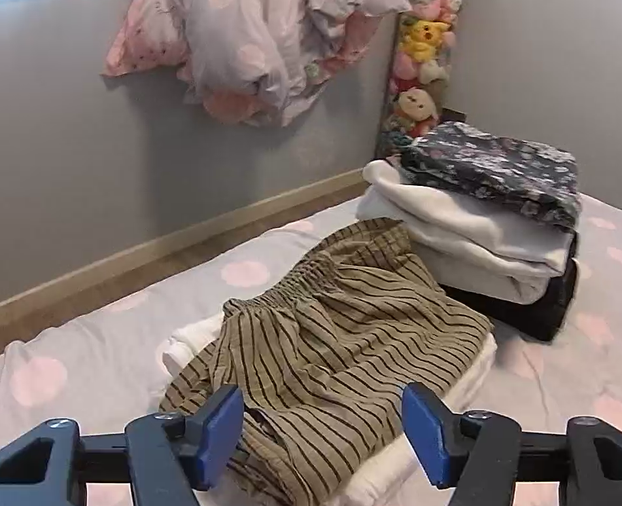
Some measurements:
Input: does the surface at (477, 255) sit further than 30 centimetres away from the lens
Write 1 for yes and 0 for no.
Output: 1
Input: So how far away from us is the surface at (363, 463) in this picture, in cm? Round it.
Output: Approximately 34 centimetres
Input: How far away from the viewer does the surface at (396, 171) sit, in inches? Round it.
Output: Approximately 23 inches
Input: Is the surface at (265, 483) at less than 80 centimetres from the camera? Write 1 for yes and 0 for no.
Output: 1
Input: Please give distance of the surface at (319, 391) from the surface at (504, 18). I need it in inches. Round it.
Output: Approximately 77 inches
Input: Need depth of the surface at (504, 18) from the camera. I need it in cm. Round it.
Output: Approximately 178 centimetres
